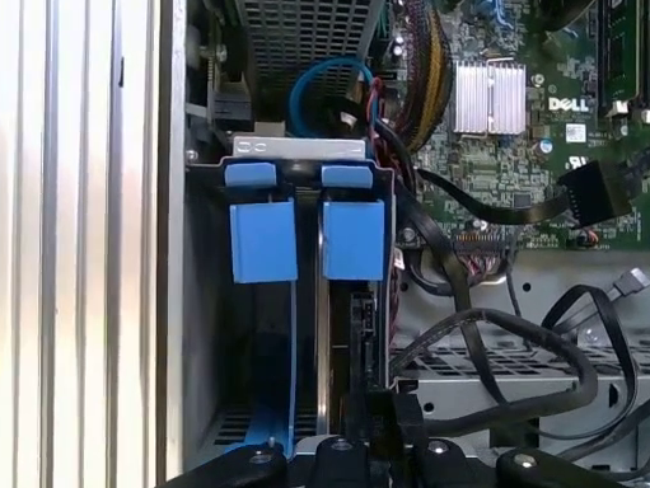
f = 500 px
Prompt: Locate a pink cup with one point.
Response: Not found.

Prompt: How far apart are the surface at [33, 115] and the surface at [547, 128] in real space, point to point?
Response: 0.322 m.

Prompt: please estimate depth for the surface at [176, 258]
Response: 0.154 m.

